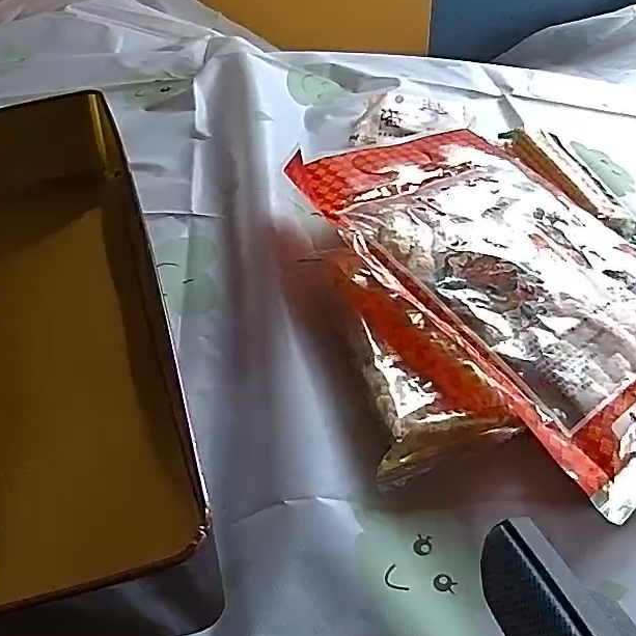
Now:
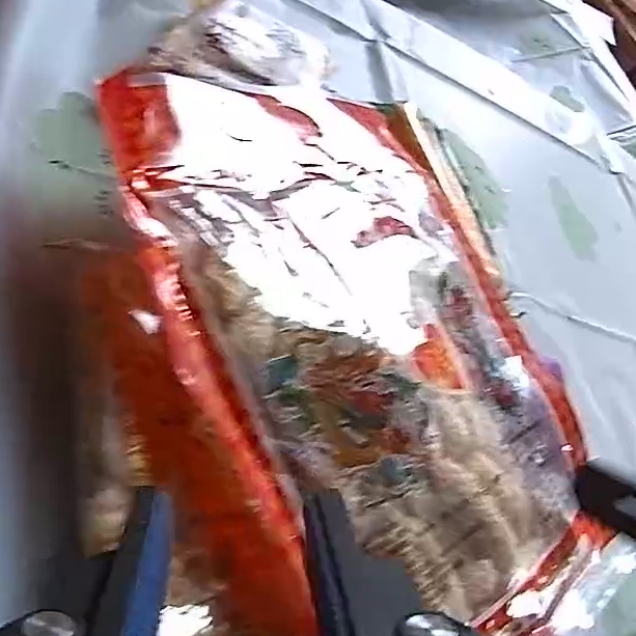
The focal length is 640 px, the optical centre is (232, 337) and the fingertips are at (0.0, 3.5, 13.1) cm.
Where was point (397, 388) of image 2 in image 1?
[517, 268]
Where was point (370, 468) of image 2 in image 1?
[515, 311]
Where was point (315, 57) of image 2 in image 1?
[457, 114]
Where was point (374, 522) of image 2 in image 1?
[526, 339]
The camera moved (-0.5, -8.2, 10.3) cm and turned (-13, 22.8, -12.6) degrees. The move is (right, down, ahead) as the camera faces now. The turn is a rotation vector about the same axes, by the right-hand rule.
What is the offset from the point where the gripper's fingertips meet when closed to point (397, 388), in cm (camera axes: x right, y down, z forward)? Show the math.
Match in image 1: (517, 268)
Lens distortion: significant, but it mostly cancels in the depth
With the camera's turn undone = (517, 268) rotated by (13, -22.8, 12.6) degrees = (275, 163)
Disparity in y = 163 − 388 = -225 px
Pixels from centre = 163 − 337 = -174 px
Depth = (focal length × move down − pixels from centre × move ahead) ÷ disparity = (640 × (-8.2) − (-174) × 10.3) ÷ (-225) = (-5248 − (-1792.2)) ÷ (-225) = -3455.8 ÷ (-225) = 15.4 cm
Right of the camera = (x − centre x) × depth ÷ focal length = (397 − 232) × 15.4 ÷ 640 = 4.0 cm
Down from the camera = (y − centre y) × depth ÷ focal length = (388 − 337) × 15.4 ÷ 640 = 1.2 cm
Offset = (right, down, depth) − fingertips = (4.0, 1.2, 15.4) − (0.0, 3.5, 13.1) = (4.0, -2.3, 2.3) cm
Between the fingers? no
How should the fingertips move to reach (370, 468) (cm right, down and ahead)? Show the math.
Match in image 1: (515, 311)
Lens distortion: significant, but it mostly cancels in the depth
With the camera's turn undone = (515, 311) rotated by (13, -22.8, 12.6) degrees = (263, 202)
Disparity in y = 202 − 468 = -266 px
Pixels from centre = 202 − 337 = -135 px
Depth = (focal length × move down − pixels from centre × move ahead) ÷ disparity = (640 × (-8.2) − (-135) × 10.3) ÷ (-266) = (-5248 − (-1390.5)) ÷ (-266) = -3857.5 ÷ (-266) = 14.5 cm
Right of the camera ≈ 3.2 cm
Down from the camera ≈ 3.1 cm
Offset = (right, down, depth) − fingertips = (3.2, 3.1, 14.5) − (0.0, 3.5, 13.1) = (3.2, -0.4, 1.4) cm
Between the fingers? maybe
